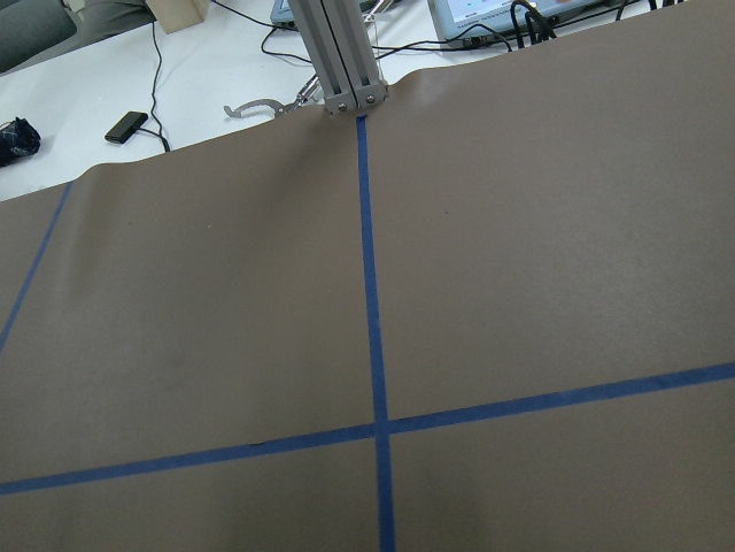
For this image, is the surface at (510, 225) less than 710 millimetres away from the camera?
yep

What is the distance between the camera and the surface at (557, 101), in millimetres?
512 millimetres or so.

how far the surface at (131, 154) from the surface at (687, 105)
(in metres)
roughly 0.800 metres

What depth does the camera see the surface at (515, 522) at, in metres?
The surface at (515, 522) sits about 0.316 metres away.

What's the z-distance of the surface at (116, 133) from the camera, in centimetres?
It's 92.7 centimetres away.

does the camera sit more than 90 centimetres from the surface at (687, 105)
nope

